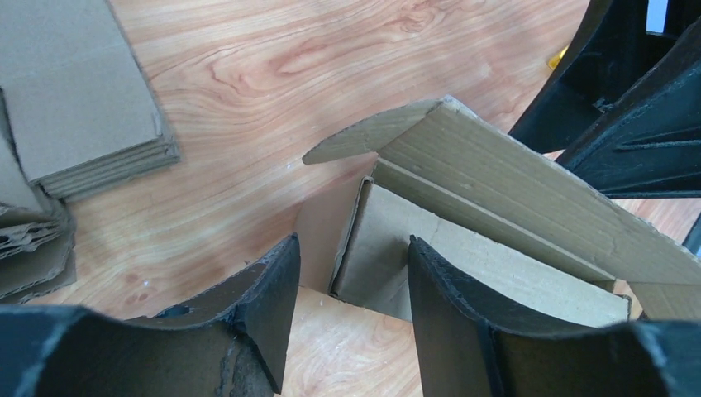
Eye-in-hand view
### which way to nudge the arm for the paper box at x=529, y=219, left or right
right

### Guess how far the paper box at x=529, y=219 is from the lens. Answer in millimetres. Leave out the unit.
162

